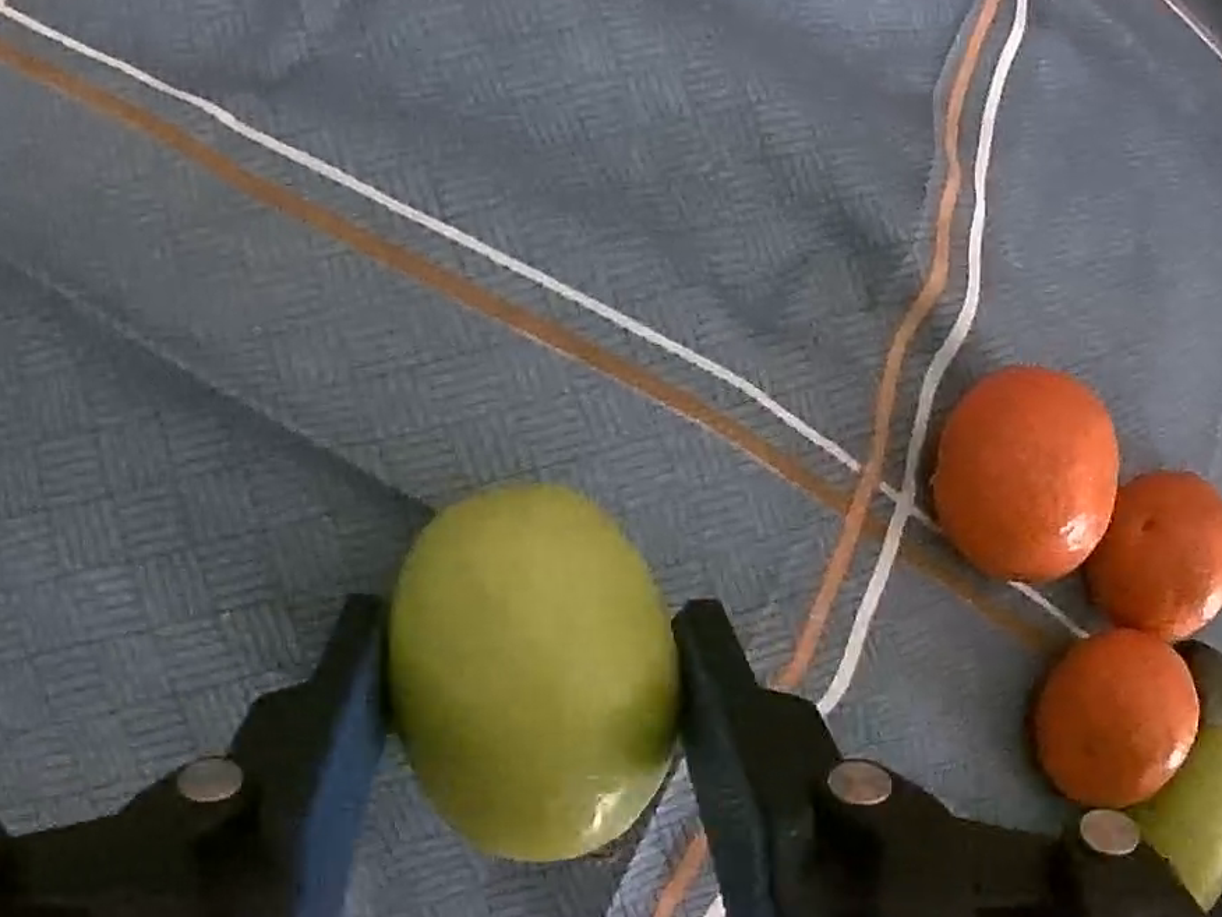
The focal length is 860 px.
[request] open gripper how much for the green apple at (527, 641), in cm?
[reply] 4 cm
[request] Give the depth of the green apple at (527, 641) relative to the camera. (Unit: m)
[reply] 0.10 m
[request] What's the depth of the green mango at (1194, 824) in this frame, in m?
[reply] 0.11 m
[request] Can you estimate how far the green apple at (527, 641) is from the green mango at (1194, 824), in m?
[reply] 0.14 m
